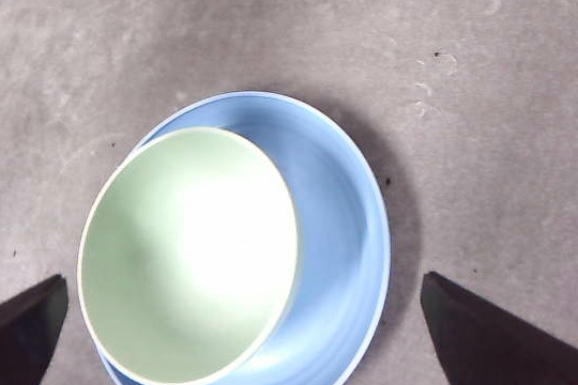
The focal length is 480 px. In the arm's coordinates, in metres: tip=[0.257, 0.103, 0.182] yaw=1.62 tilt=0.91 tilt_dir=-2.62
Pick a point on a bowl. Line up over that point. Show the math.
Bowl: pixel (187, 255)
Where the gripper would land: (400, 337)
Error right in the picture ≈ -0.108 m
Error up in the picture ≈ 0.046 m
Picture right, in the arm's axes = (cos(yaw), sin(yaw)) = (cos(1.62), sin(1.62)) = (-0.049, 0.999)
Picture up, in the arm's axes = (-sin(yaw), cos(yaw)) = (-0.999, -0.049)
Move = error right · picture right + error up · picture up = -0.108 · (-0.049, 0.999) + 0.046 · (-0.999, -0.049) = (-0.041, -0.110) m
Goal = tip + move = (0.257, 0.103) + (-0.041, -0.110) = (0.216, -0.007) m
Length of the move = √((-0.041)² + (-0.110)²) = 0.117 m
Lined up to begin with (within 0.02 m)? 0.117 ≥ 0.02, so no
